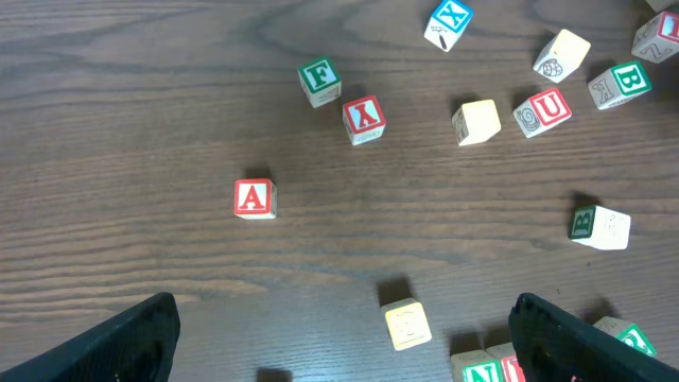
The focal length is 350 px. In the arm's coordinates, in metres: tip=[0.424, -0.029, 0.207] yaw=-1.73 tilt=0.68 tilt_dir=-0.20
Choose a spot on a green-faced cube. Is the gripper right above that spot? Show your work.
Green-faced cube: at (319, 75)
Going straight down, the gripper lands at: (333, 283)
Error right in the picture ≈ -0.014 m
Error up in the picture ≈ 0.181 m
Picture right, in the arm's axes = (cos(yaw), sin(yaw)) = (cos(-1.73), sin(-1.73)) = (-0.159, -0.987)
Picture up, in the arm's axes = (-sin(yaw), cos(yaw)) = (0.987, -0.159)
Move = error right * picture right + error up * picture up = -0.014 * (-0.159, -0.987) + 0.181 * (0.987, -0.159) = (0.181, -0.015) m
Target = tip + move = (0.424, -0.029) + (0.181, -0.015) = (0.605, -0.044) m
Length of the move = sqrt(0.181^2 + (-0.015)^2) = 0.182 m
Lined up (within 0.02 m)? 0.182 >= 0.02, so no
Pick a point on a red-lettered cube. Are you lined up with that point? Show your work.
Red-lettered cube: at (256, 195)
Going straight down, the gripper lands at: (333, 283)
Error right in the picture ≈ -0.064 m
Error up in the picture ≈ 0.072 m
Picture right, in the arm's axes = (cos(yaw), sin(yaw)) = (cos(-1.73), sin(-1.73)) = (-0.159, -0.987)
Picture up, in the arm's axes = (-sin(yaw), cos(yaw)) = (0.987, -0.159)
Move = error right * picture right + error up * picture up = -0.064 * (-0.159, -0.987) + 0.072 * (0.987, -0.159) = (0.081, 0.052) m
Target = tip + move = (0.424, -0.029) + (0.081, 0.052) = (0.505, 0.023) m
Length of the move = sqrt(0.081^2 + 0.052^2) = 0.096 m
Lined up (within 0.02 m)? 0.096 >= 0.02, so no
